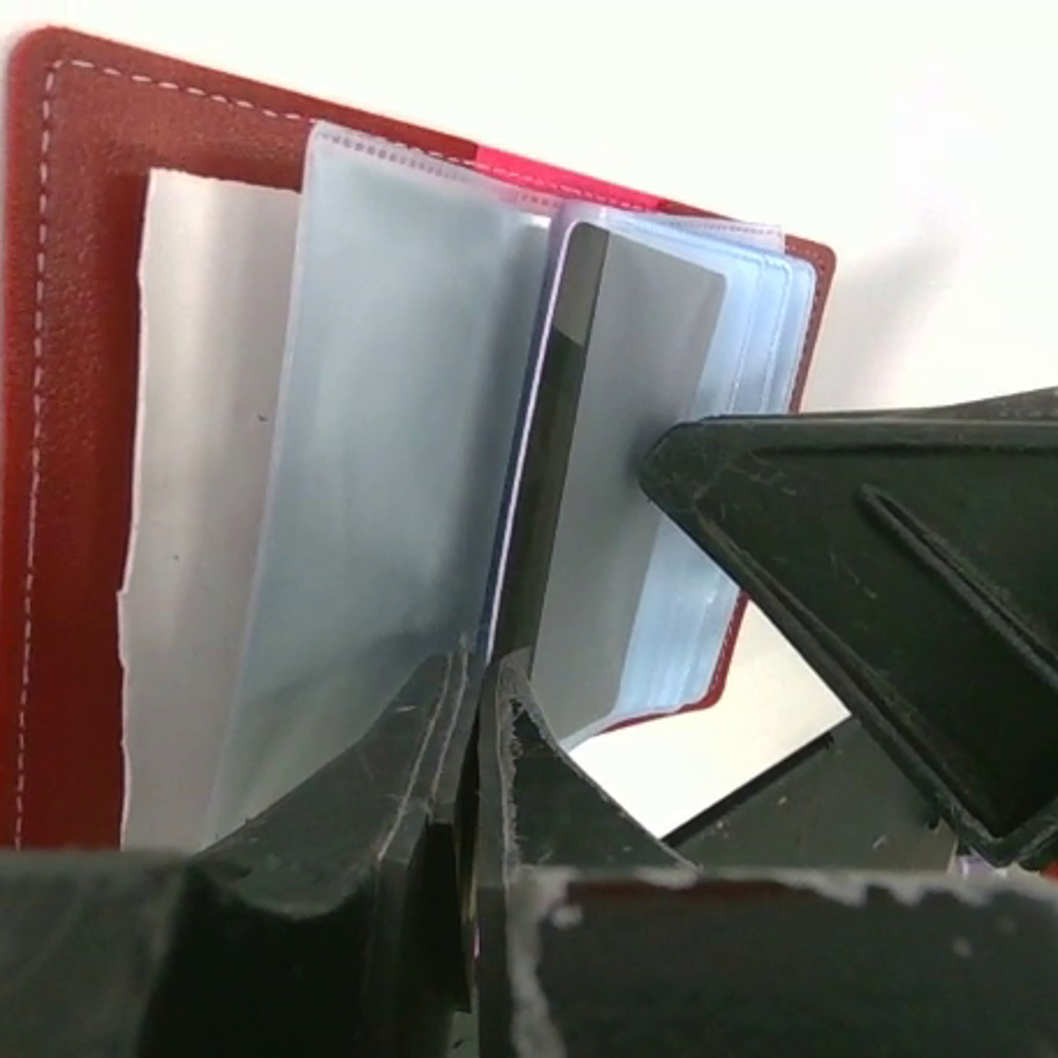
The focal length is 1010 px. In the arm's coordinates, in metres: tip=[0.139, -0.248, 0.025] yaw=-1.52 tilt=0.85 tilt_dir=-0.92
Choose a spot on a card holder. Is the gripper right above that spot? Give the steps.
Card holder: pixel (121, 114)
Going straight down, the gripper lands at: (412, 637)
Offset right in the picture: about -0.036 m
Offset up in the picture: about 0.077 m
Picture right, in the arm's axes = (cos(yaw), sin(yaw)) = (cos(-1.52), sin(-1.52)) = (0.051, -0.999)
Picture up, in the arm's axes = (-sin(yaw), cos(yaw)) = (0.999, 0.051)
Move = offset right * picture right + offset up * picture up = -0.036 * (0.051, -0.999) + 0.077 * (0.999, 0.051) = (0.075, 0.040) m
Goal = tip + move = (0.139, -0.248) + (0.075, 0.040) = (0.214, -0.208) m
Length of the move = sqrt(0.075^2 + 0.040^2) = 0.085 m
Lined up (within 0.02 m)? 0.085 >= 0.02, so no
